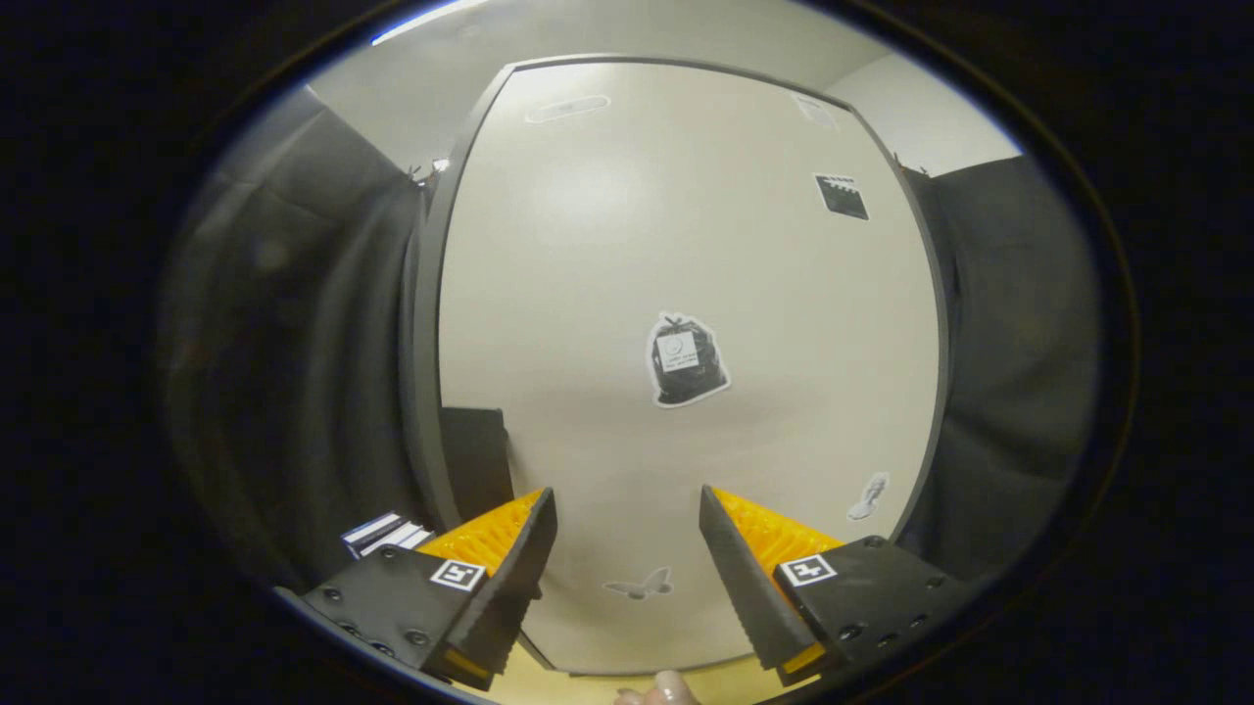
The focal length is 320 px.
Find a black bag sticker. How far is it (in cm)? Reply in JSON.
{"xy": [690, 373], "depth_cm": 13.0}
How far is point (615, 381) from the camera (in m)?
0.13
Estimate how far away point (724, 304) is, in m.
0.13
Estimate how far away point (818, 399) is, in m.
0.13
